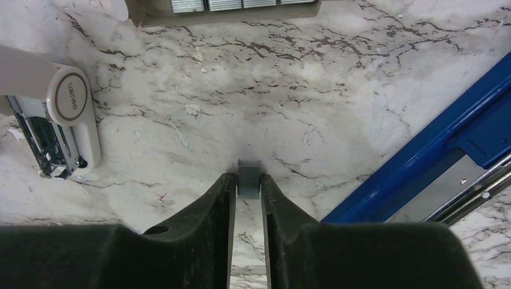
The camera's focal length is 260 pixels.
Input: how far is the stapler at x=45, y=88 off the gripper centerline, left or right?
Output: Should be 7.5 cm left.
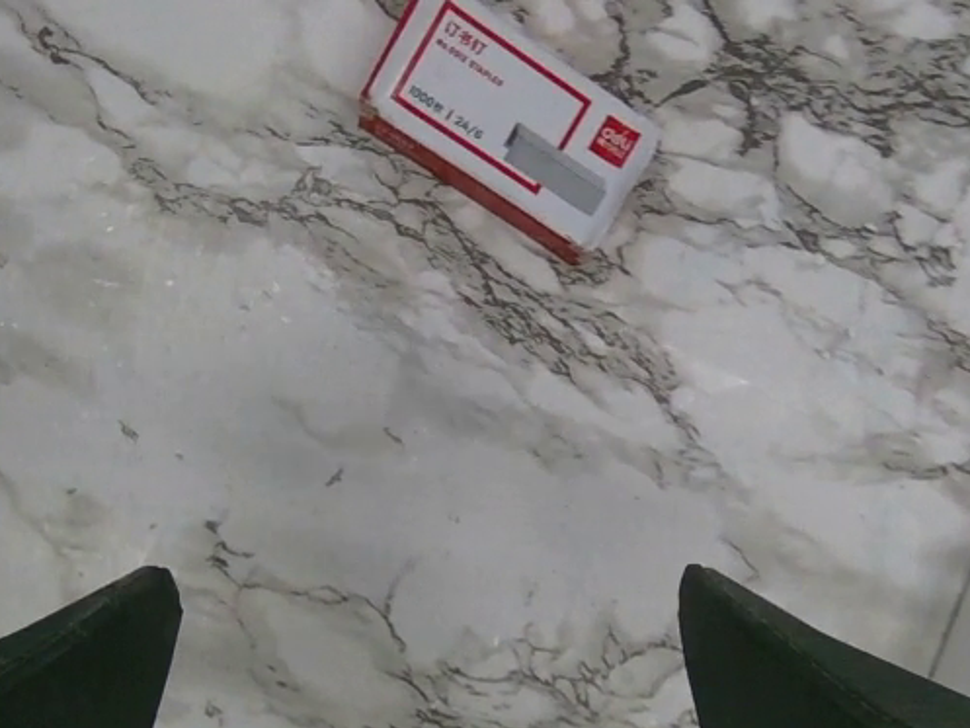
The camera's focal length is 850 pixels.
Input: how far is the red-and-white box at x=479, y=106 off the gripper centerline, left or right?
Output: Should be 1.1 cm right.
